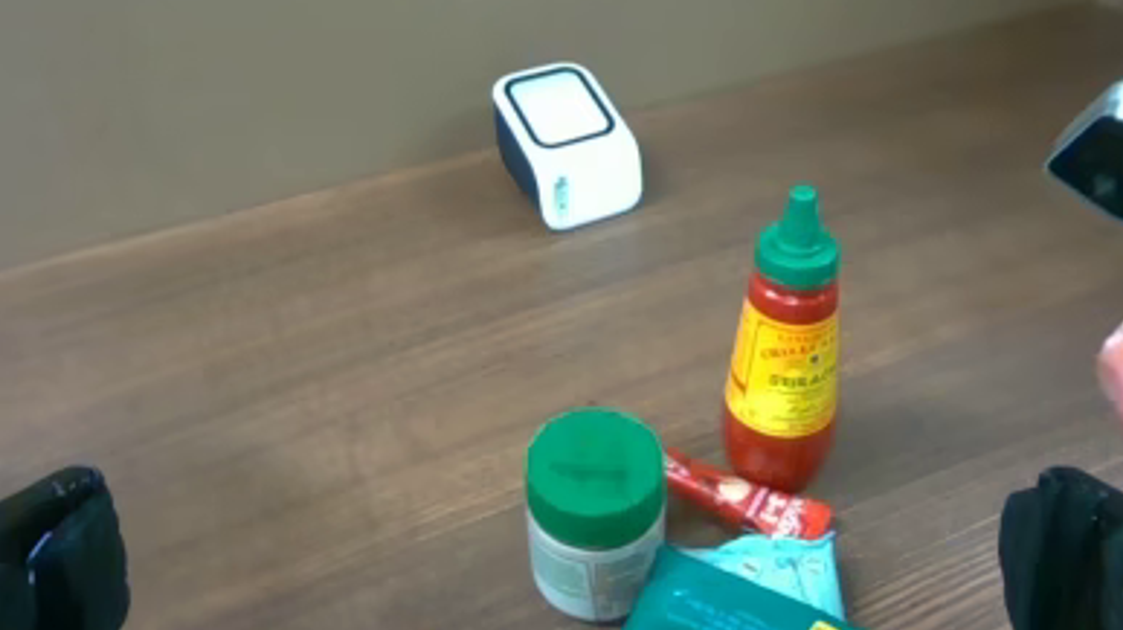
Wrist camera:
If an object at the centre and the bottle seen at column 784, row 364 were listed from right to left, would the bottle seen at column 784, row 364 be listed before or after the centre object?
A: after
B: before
B
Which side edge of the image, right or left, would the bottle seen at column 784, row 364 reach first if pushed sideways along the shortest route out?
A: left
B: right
B
